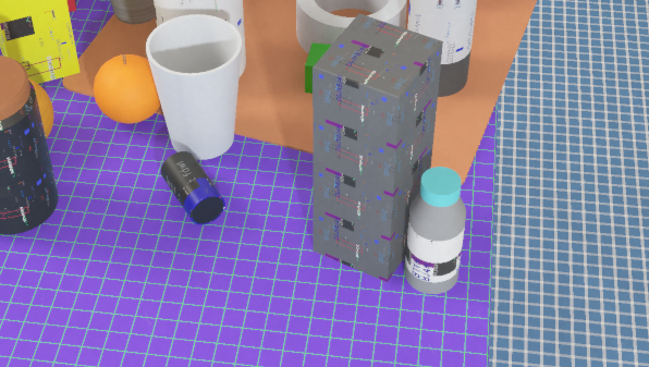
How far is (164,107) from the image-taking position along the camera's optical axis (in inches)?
40.48

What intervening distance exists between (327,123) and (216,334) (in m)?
0.192

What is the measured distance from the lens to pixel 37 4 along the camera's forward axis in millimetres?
1075

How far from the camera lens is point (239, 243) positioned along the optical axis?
100.0cm

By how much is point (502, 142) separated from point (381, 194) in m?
1.146

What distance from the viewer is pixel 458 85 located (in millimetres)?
1124

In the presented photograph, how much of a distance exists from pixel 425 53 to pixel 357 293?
0.215 m

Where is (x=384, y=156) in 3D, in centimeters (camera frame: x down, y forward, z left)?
(-2.0, 87.2, -4.4)

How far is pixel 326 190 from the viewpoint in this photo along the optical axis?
0.932 metres

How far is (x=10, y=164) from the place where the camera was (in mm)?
943

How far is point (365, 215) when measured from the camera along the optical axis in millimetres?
928

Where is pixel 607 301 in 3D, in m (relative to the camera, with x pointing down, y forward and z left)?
(0.174, 1.781, -0.418)

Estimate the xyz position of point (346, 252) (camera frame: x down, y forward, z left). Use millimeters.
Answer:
(56, 971, -18)

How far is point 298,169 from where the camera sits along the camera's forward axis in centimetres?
106.1

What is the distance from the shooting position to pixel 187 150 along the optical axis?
1.058 meters
